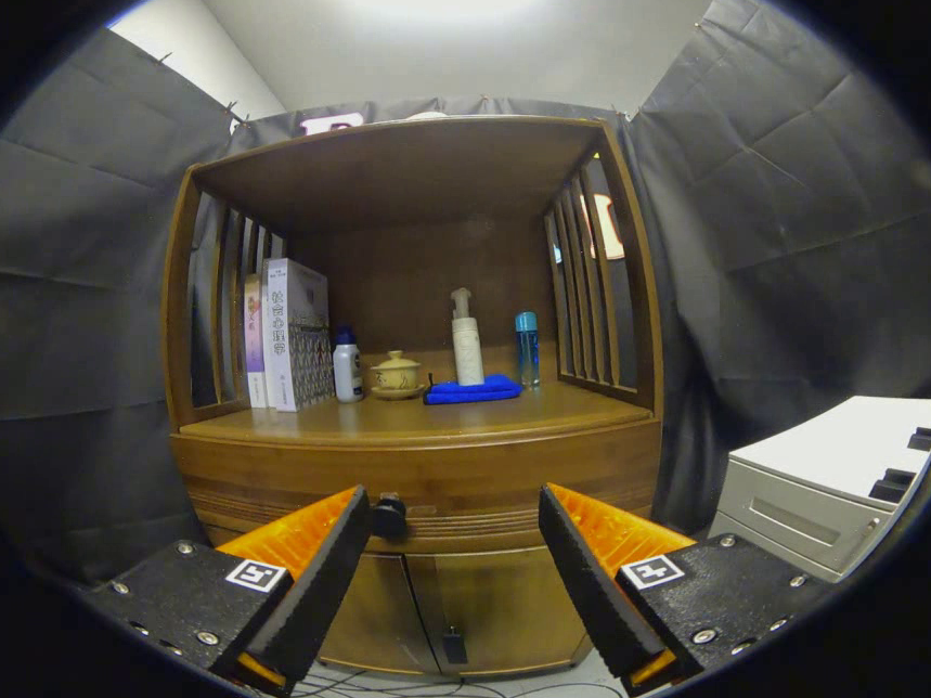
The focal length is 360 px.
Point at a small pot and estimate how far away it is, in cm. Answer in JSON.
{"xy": [396, 373], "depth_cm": 53.5}
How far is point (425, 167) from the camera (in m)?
0.442
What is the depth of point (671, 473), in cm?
101.0
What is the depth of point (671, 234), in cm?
105.8
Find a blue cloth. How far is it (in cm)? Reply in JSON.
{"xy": [498, 389], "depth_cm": 49.1}
